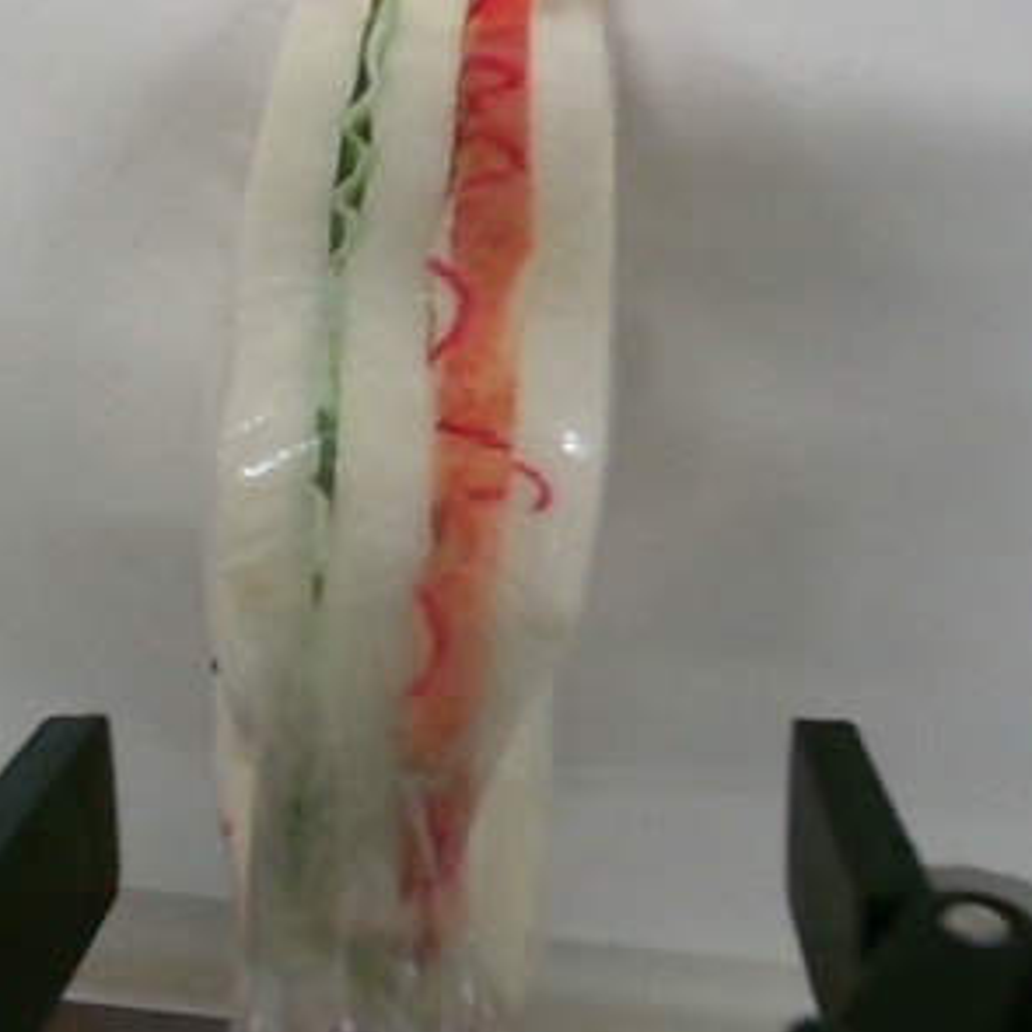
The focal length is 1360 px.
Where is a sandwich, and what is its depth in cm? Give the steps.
Position in the image: (411, 516)
Opposite edges: (213, 528), (589, 562)
Size in pixels = sqrt((589 - 213)^2 + (562 - 528)^2) = 378 px
Real size ≈ 4.3 cm
Distance from the camera = focal length * real size / size in pixels = 1360 * 4.3 / 378 = 15.5 cm
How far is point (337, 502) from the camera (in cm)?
15.3
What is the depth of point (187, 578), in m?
0.247
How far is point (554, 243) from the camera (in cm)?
17.0
